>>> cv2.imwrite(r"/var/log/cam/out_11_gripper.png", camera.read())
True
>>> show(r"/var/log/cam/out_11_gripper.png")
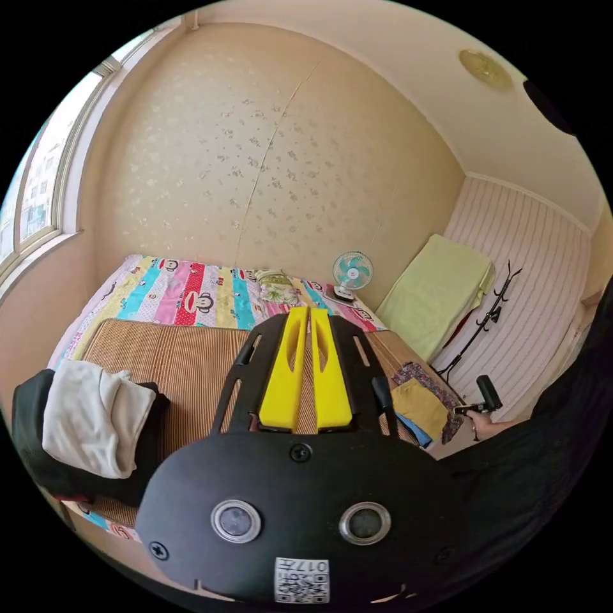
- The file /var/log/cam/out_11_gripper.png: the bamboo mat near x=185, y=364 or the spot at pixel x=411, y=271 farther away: the spot at pixel x=411, y=271
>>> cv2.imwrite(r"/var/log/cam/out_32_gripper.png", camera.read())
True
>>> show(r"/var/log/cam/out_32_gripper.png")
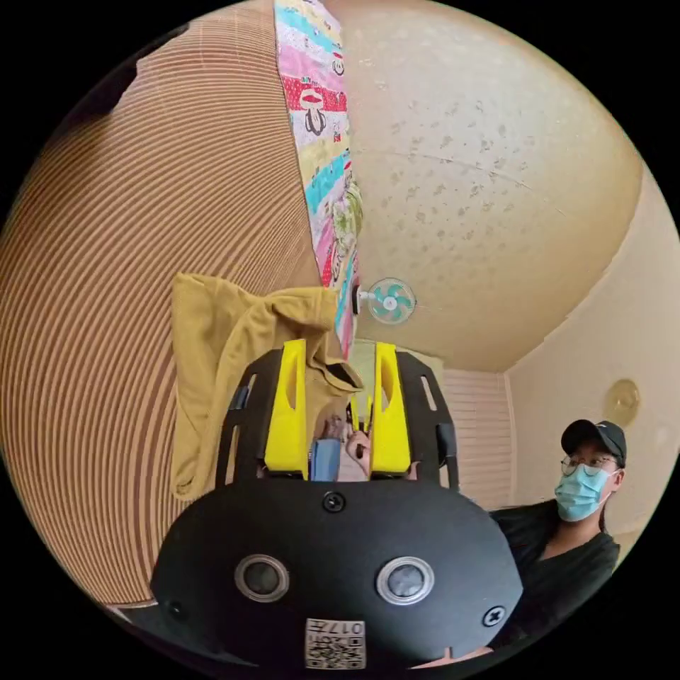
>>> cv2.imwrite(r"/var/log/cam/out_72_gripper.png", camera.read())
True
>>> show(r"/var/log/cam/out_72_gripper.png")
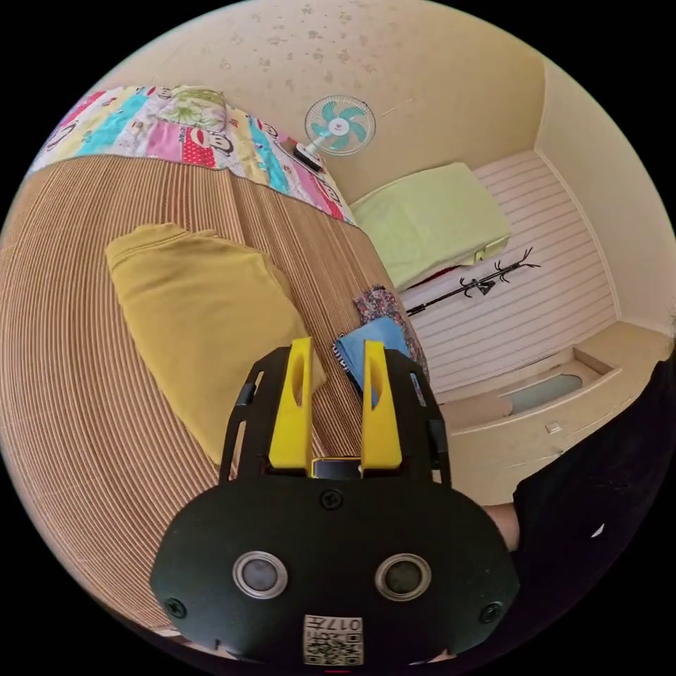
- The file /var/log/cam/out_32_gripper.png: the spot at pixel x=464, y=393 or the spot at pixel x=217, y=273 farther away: the spot at pixel x=464, y=393
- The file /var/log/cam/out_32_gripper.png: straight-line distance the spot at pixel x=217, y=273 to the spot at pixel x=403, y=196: 1.24 m
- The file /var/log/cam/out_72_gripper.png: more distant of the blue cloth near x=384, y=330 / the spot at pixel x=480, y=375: the spot at pixel x=480, y=375
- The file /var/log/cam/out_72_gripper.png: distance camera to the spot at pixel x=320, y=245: 0.60 m
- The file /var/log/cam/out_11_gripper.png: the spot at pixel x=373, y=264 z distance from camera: 1.98 m
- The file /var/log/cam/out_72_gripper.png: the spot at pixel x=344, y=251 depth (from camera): 0.71 m
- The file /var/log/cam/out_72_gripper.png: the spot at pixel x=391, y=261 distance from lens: 1.75 m
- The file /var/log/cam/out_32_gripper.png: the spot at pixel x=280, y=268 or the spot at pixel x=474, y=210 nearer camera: the spot at pixel x=280, y=268
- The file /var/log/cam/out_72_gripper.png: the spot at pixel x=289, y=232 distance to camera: 0.49 m
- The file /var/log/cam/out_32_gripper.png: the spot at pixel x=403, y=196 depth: 1.00 m
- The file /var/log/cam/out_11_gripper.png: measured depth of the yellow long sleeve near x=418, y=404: 0.79 m
